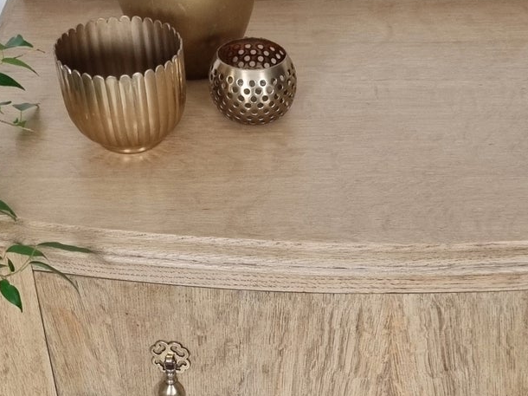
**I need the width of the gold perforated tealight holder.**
0.08 m

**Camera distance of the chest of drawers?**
Somewhere near 1.77 m.

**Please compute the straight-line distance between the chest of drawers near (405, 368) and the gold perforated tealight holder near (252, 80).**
0.31 m or so.

